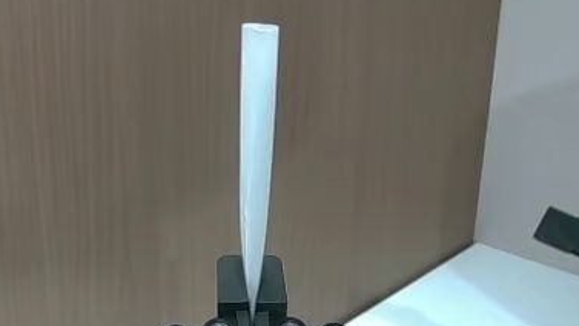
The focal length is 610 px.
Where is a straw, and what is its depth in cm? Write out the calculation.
Location: (257, 168)
Edges: (259, 23), (259, 288)
Apparent size = 288 - 23 = 265 px
Physical size ≈ 6.9 cm
Depth = focal length * physical size / apparent size = 610 * 6.9 / 265 = 15.9 cm
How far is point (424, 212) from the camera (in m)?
0.708
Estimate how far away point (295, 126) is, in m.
0.516
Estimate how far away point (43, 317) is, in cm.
38.5
